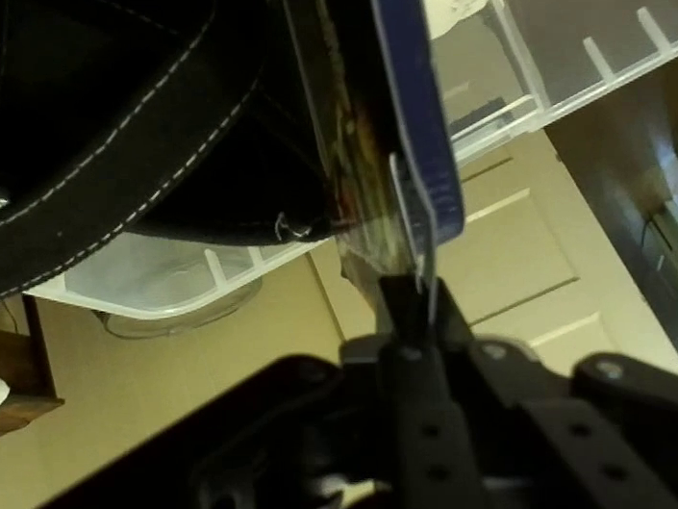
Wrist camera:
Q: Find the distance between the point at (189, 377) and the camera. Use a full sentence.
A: The camera sees the point at (189, 377) at a depth of 1.90 metres.
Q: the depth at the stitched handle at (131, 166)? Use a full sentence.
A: Looking through the camera, the stitched handle at (131, 166) is about 0.21 metres away.
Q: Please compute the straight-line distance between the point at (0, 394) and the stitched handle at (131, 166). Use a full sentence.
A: The straight-line distance between the point at (0, 394) and the stitched handle at (131, 166) is 0.99 metres.
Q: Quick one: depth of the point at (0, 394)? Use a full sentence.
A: Measured from the camera, the point at (0, 394) is 1.05 metres away.
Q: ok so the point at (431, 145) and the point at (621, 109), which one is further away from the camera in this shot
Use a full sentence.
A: Of the point at (431, 145) and the point at (621, 109), the more distant from the viewpoint is the point at (621, 109).
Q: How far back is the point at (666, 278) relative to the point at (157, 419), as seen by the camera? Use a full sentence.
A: The point at (666, 278) is more remote from the camera than the point at (157, 419) by 2.22 metres.
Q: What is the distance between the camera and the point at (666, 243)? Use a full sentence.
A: The scene depth at the point at (666, 243) is 4.09 metres.
